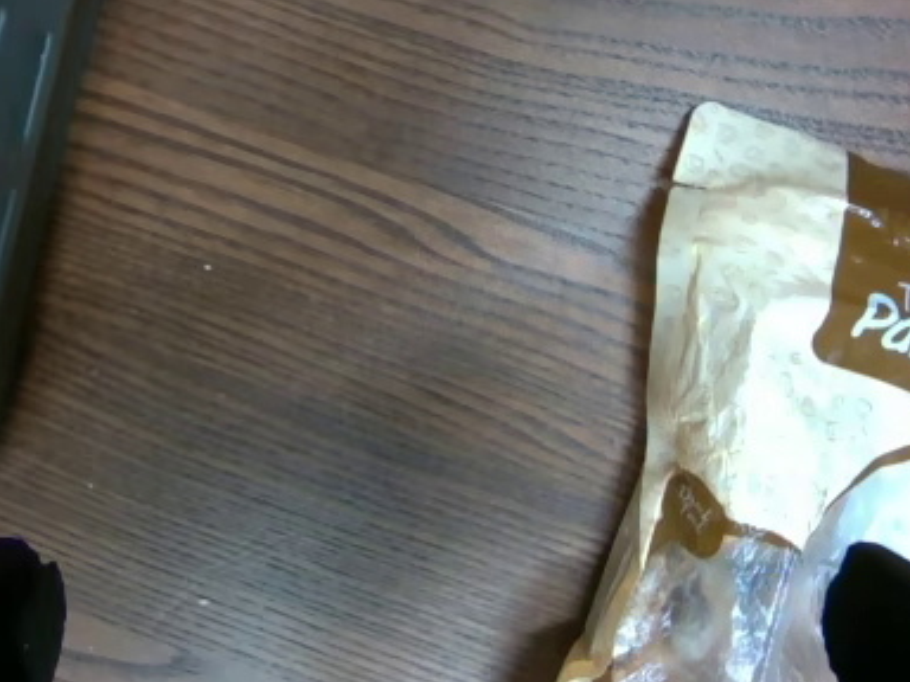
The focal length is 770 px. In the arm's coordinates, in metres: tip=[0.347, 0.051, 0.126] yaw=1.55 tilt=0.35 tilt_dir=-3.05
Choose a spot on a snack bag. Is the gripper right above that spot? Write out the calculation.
Snack bag: at (866, 432)
Where the gripper would land: (432, 382)
Gap right in the image ≈ 0.113 m
Gap up in the image ≈ -0.006 m
Image right, in the arm's axes = (cos(yaw), sin(yaw)) = (cos(1.55), sin(1.55)) = (0.021, 1.000)
Image up, in the arm's axes = (-sin(yaw), cos(yaw)) = (-1.000, 0.021)
Move = gap right × image right + gap up × image up = 0.113 × (0.021, 1.000) + (-0.006) × (-1.000, 0.021) = (0.008, 0.113) m
Target = tip + move = (0.347, 0.051) + (0.008, 0.113) = (0.355, 0.164) m
Distance to move = √(0.008² + 0.113²) = 0.113 m
Lined up (within 0.02 m)? 0.113 ≥ 0.02, so no
